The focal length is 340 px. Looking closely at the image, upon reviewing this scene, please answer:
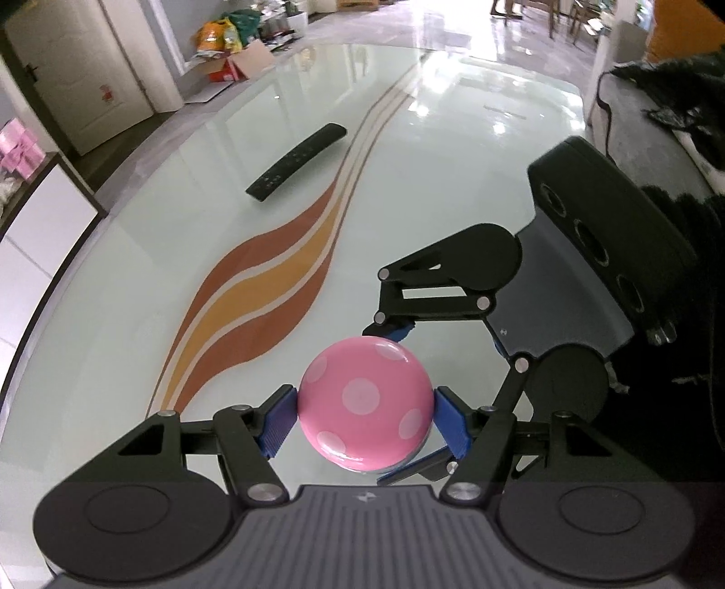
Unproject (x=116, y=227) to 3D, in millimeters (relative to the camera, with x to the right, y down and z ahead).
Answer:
(-410, -138, 435)

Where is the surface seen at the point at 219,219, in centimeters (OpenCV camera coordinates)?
(-18.9, -12.0, 40.1)

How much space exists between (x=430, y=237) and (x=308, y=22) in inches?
126.73

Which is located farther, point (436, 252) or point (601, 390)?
point (436, 252)

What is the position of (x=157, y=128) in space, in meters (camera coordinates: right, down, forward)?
(-1.236, -1.086, 1.518)

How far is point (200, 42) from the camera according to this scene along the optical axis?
1.360m

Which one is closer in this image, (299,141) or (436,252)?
(436,252)

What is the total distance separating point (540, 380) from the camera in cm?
14.4

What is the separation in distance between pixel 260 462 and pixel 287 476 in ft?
0.712

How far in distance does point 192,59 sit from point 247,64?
35.2cm

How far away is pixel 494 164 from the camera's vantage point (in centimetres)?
39.8

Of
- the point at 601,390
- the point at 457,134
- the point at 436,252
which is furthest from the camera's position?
the point at 457,134

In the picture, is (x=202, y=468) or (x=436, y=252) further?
(x=202, y=468)

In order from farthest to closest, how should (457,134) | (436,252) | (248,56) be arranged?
1. (248,56)
2. (457,134)
3. (436,252)

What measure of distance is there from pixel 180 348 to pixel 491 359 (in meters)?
0.311

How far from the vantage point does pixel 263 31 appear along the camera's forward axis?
167.5cm

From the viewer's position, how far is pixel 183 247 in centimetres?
38.7

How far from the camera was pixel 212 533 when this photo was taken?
4.6cm

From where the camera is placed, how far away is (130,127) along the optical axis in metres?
1.557

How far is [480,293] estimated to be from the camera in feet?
0.590

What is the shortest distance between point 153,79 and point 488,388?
2218mm

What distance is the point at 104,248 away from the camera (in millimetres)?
418

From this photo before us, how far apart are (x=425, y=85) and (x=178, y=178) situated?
463 millimetres
